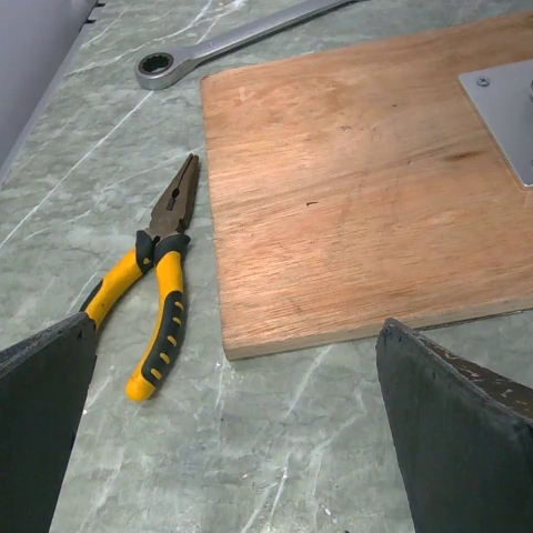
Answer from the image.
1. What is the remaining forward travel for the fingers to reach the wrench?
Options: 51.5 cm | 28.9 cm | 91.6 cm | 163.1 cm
28.9 cm
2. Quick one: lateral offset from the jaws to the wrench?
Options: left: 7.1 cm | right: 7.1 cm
left: 7.1 cm
